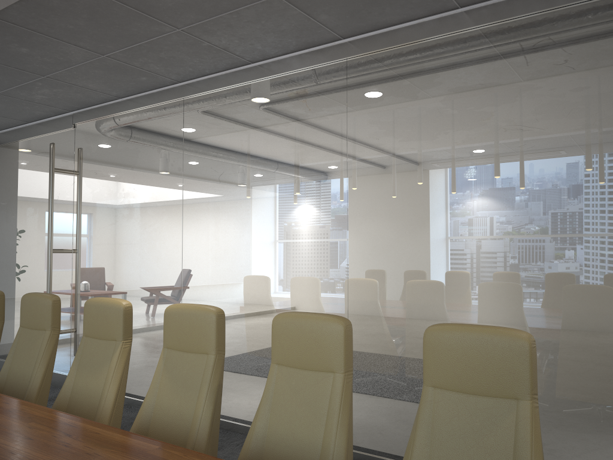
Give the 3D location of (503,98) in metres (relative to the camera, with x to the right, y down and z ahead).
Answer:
(1.40, -0.93, 3.77)

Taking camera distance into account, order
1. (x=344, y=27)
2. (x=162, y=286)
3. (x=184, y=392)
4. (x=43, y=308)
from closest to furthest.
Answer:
(x=184, y=392), (x=43, y=308), (x=344, y=27), (x=162, y=286)

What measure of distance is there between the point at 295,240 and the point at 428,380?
2.70 metres

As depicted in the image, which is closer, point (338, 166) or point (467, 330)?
point (467, 330)

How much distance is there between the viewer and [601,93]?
3.42 metres

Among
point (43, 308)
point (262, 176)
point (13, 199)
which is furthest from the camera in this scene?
point (13, 199)

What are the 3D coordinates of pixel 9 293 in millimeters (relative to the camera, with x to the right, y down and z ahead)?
(-4225, 906, 7546)

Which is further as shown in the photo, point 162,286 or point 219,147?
point 162,286

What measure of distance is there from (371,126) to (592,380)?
7.95 feet

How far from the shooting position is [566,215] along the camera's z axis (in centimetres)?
351

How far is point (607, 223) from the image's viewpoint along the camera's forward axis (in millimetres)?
3373

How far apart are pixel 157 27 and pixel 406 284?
285cm

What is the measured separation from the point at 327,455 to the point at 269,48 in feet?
11.6

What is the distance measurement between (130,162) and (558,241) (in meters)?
4.59

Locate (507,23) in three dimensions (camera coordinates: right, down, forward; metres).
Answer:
(1.43, -1.46, 3.77)

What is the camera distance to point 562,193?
353 centimetres

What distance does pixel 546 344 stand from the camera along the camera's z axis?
140 inches

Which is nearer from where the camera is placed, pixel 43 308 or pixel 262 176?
pixel 43 308

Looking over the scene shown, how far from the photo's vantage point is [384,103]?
4300 mm

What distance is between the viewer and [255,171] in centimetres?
504

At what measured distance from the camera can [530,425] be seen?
6.29ft

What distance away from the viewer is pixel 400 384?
4.13 metres

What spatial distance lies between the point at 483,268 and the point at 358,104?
5.54 feet
